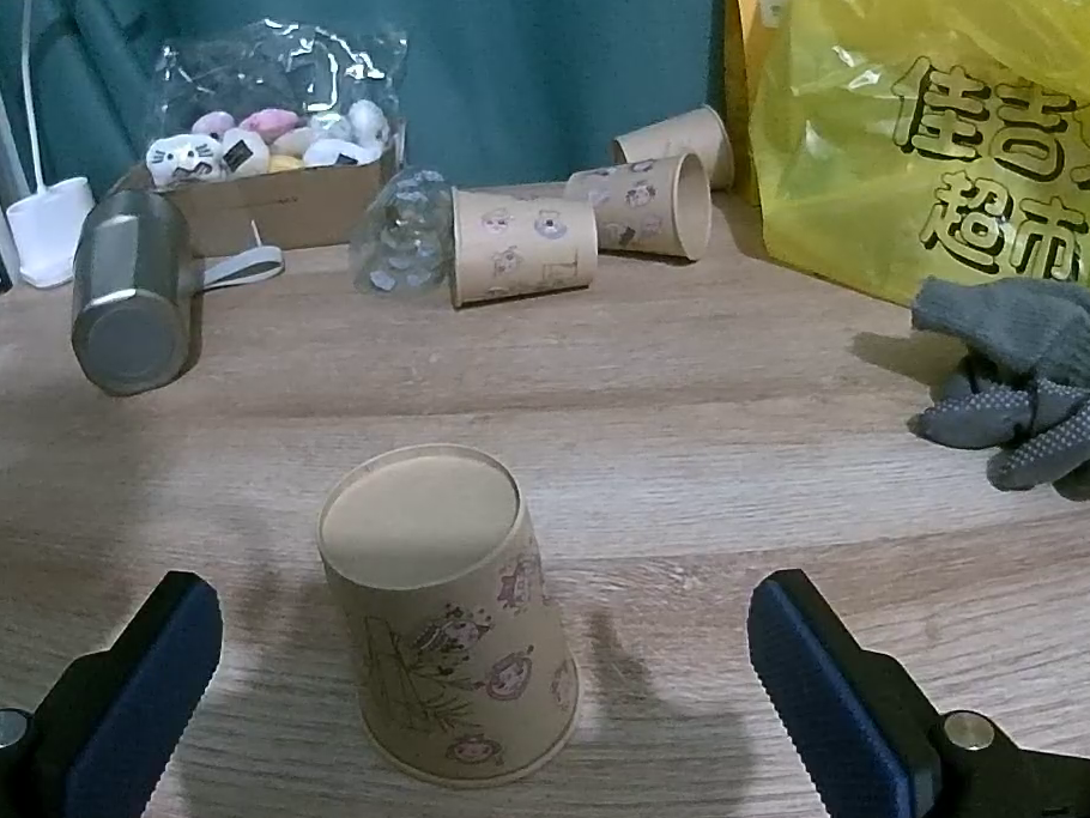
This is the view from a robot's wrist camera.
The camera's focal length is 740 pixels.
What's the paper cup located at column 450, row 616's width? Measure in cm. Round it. 5 cm.
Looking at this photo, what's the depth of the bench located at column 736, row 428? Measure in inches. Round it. 12 in.
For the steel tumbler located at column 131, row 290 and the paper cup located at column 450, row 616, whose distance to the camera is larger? The steel tumbler.
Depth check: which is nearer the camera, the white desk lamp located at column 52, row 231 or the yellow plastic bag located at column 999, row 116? The yellow plastic bag.
